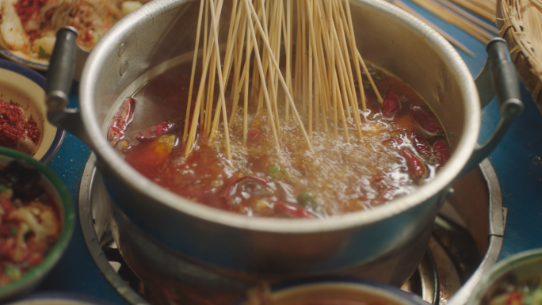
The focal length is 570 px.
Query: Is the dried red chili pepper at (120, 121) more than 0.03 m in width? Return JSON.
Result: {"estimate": false}
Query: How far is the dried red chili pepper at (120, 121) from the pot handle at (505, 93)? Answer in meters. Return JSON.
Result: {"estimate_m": 0.293}
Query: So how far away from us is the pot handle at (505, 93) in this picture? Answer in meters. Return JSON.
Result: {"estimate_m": 0.375}
